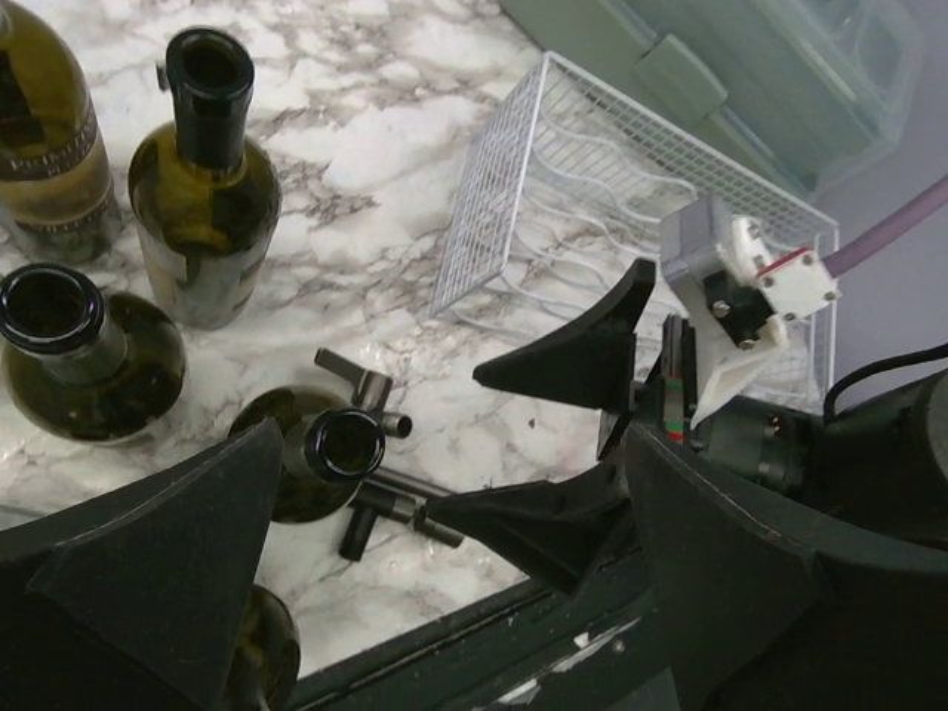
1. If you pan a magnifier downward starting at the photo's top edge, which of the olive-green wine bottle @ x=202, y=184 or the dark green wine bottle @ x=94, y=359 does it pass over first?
The olive-green wine bottle.
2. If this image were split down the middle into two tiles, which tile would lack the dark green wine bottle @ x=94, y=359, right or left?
Right.
